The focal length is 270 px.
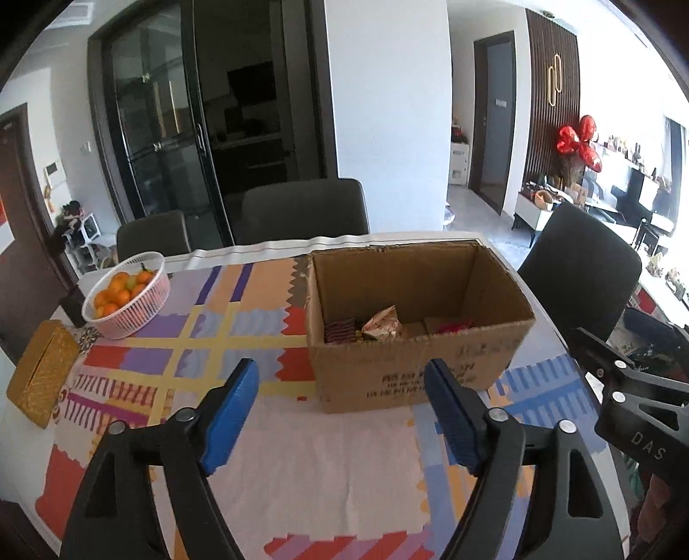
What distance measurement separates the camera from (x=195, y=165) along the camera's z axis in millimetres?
1291

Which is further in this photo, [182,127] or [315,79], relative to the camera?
[182,127]

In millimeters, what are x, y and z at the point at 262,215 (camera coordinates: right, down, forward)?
(-232, -228, 732)

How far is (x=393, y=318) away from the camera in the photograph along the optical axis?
14.54 inches

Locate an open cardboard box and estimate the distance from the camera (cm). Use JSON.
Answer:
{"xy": [414, 371], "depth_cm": 24.8}

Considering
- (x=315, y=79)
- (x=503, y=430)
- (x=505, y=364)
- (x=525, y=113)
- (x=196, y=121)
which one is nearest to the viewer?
(x=503, y=430)

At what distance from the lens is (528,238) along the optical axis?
206.8 centimetres

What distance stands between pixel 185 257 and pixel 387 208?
1074 mm

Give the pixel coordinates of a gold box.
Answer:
[41,373]

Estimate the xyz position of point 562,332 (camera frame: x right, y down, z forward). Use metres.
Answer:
(0.679, 0.120, 0.595)

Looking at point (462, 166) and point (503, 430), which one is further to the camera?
point (462, 166)

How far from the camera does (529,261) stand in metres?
0.717

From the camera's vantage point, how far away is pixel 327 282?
1.151 feet

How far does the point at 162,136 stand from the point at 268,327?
5.164ft

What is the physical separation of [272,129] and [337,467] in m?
3.510

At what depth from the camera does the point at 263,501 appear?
8.87 inches

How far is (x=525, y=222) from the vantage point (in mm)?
1975

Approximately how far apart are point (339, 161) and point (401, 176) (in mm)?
336

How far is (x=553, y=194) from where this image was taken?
5.323 ft
